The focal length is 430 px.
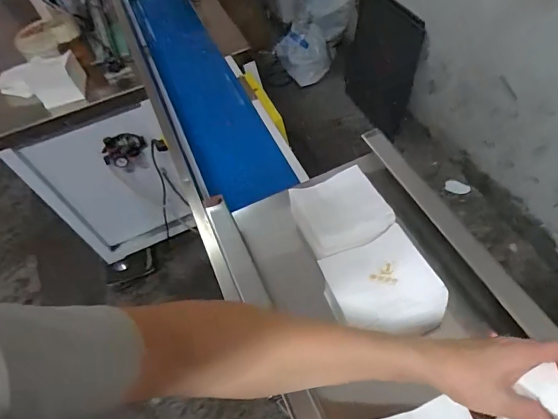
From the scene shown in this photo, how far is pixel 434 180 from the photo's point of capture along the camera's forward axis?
6.286ft

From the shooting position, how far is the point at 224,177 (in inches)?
62.48

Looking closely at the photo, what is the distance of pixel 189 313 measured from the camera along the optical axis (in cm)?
36.3

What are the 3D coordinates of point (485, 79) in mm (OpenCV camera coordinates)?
(814, -507, 1620)

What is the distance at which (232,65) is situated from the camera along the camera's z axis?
56.19 inches

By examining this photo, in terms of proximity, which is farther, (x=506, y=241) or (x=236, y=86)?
(x=506, y=241)

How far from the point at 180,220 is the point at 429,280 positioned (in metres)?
1.40

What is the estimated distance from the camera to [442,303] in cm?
47.2

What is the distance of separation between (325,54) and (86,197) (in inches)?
59.74

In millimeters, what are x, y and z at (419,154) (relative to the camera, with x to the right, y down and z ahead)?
(669, -257, 1969)

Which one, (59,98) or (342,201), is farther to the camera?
(59,98)

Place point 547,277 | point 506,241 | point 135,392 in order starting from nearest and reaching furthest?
point 135,392 → point 547,277 → point 506,241

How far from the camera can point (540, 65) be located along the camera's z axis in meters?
1.38

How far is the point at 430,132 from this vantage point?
1924 mm

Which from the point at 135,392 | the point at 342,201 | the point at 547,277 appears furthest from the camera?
the point at 547,277

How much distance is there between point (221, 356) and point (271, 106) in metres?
1.09

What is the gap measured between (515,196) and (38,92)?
1.64 metres

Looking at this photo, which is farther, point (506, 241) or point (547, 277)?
point (506, 241)

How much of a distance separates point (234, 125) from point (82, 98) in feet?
1.43

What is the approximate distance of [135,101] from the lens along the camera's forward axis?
1449 mm

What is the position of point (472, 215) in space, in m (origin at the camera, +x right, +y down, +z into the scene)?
(0.823, 0.028, 1.718)

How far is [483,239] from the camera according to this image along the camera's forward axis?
1.66 meters

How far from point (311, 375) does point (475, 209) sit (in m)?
1.57
